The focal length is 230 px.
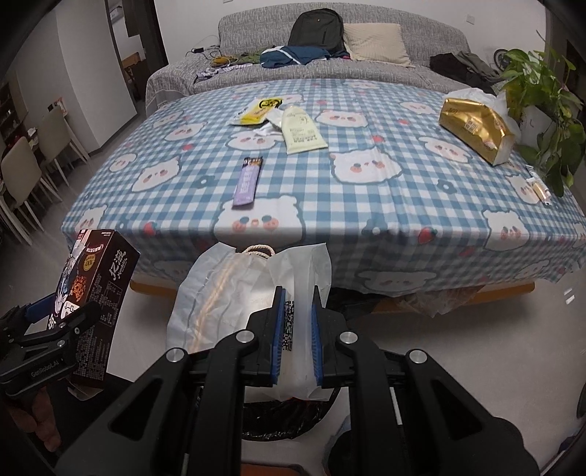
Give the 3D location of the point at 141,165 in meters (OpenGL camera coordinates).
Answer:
(-0.316, 0.147, -0.357)

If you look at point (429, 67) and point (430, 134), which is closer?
point (430, 134)

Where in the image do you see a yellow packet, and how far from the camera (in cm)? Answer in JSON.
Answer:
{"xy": [262, 109], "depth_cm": 38.9}

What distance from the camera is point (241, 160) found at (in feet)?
1.032

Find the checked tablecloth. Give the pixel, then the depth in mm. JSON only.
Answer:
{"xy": [366, 190], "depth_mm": 258}

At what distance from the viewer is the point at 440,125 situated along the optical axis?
0.375m

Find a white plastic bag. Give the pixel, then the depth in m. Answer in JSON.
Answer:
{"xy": [238, 293], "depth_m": 0.128}

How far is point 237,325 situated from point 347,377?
0.241ft

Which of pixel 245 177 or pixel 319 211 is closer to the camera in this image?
pixel 319 211

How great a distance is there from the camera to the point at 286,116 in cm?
33.8

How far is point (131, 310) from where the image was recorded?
2.175 ft

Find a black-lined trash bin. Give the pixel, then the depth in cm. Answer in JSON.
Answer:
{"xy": [278, 417], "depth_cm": 31.5}

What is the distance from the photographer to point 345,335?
0.075 m

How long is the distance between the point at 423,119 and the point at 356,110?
15.0 centimetres

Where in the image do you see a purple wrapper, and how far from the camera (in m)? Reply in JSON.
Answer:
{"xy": [248, 181], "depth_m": 0.272}

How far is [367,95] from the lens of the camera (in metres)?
0.467

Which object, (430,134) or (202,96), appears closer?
(430,134)

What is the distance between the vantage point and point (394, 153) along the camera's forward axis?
304 millimetres

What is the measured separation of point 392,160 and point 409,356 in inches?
11.51

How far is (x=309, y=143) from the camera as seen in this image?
1.044 ft

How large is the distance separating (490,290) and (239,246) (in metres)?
0.608

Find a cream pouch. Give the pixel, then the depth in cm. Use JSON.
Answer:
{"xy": [301, 130], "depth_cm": 33.1}

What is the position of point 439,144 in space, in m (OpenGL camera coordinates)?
(0.253, 0.169, -0.324)
